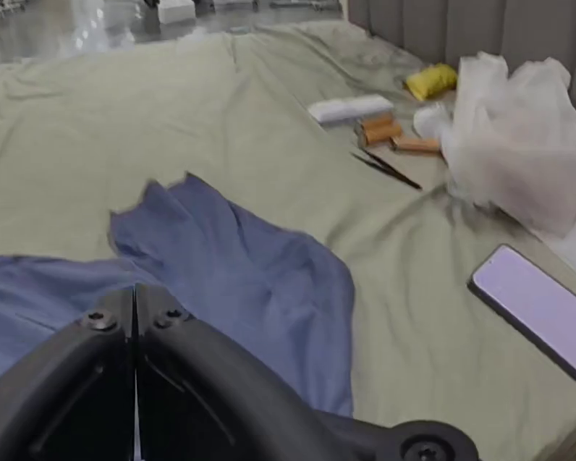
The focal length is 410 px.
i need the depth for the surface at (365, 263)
17.0 inches

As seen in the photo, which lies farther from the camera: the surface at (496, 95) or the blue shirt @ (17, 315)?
the surface at (496, 95)

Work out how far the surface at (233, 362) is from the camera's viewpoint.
3.2 inches

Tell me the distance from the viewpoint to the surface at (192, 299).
15.1 inches

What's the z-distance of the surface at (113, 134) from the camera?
24.0 inches

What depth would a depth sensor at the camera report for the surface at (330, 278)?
16.0 inches

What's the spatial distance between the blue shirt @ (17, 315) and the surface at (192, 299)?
6.6 inches

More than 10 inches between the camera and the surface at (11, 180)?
yes

